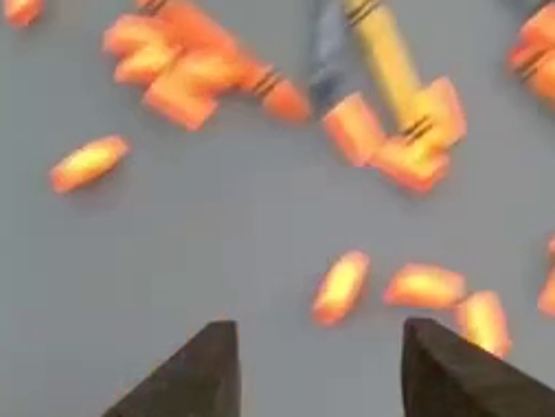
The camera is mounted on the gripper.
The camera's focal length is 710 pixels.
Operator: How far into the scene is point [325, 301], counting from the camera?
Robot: 0.258 m
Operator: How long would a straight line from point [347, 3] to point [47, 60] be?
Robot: 0.131 m
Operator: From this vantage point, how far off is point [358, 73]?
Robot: 0.305 m
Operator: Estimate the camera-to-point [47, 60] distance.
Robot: 0.300 m
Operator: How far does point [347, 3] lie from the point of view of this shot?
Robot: 0.316 m
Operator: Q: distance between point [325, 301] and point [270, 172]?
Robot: 0.059 m
